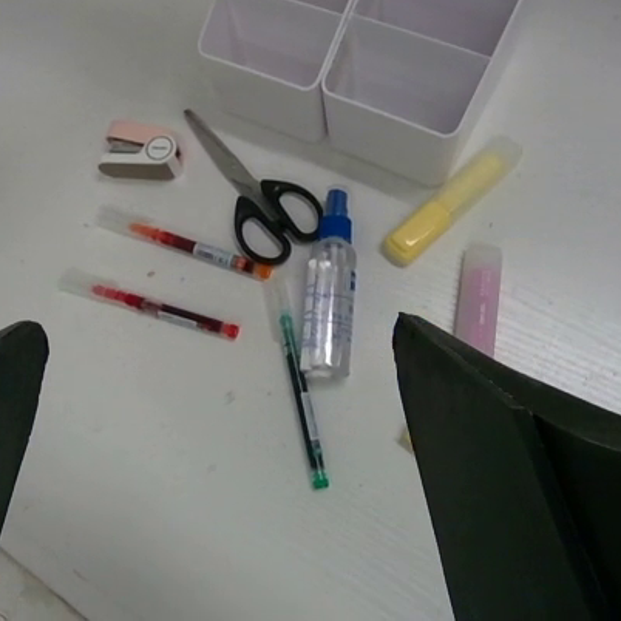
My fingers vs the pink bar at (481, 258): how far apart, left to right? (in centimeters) Around 17 cm right.
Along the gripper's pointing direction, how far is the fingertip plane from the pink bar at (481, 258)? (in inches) Roughly 7 in.
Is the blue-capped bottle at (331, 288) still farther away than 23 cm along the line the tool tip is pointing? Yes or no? no
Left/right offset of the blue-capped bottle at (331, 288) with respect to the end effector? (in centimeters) Around 6 cm right.
